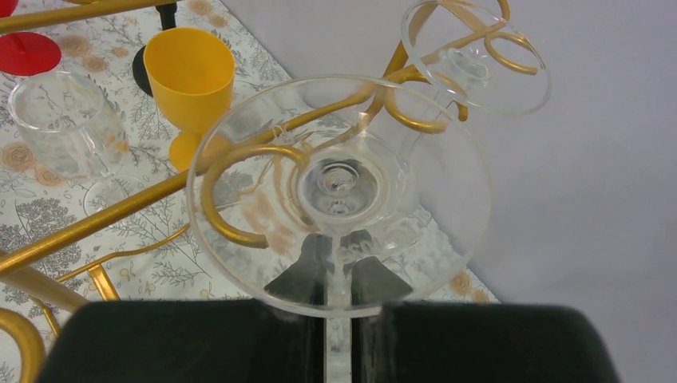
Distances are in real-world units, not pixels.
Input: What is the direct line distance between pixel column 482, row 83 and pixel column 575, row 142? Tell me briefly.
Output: The distance is about 22.7 cm.
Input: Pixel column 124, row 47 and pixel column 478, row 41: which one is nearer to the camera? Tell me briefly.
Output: It looks like pixel column 478, row 41 is nearer.
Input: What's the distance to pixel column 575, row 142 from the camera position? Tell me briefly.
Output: Somewhere near 32.4 cm.
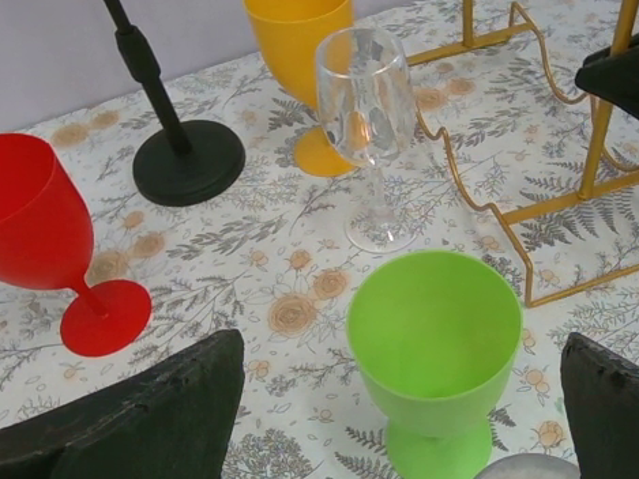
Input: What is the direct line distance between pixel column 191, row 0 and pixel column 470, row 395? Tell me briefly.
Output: The distance is about 56.6 cm.
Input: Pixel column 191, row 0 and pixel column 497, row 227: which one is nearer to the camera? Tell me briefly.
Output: It looks like pixel column 497, row 227 is nearer.
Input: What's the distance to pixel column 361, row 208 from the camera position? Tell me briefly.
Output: Somewhere near 54.5 cm.
